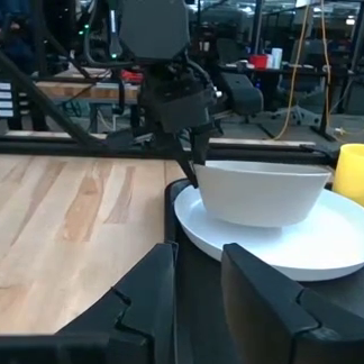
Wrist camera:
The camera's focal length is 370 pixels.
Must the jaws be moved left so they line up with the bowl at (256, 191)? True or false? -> false
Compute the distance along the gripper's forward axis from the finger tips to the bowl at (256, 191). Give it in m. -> 0.262 m in the pointing direction.
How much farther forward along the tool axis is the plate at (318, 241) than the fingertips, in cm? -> 30.5 cm.
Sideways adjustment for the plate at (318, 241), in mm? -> Should be 168 mm right.
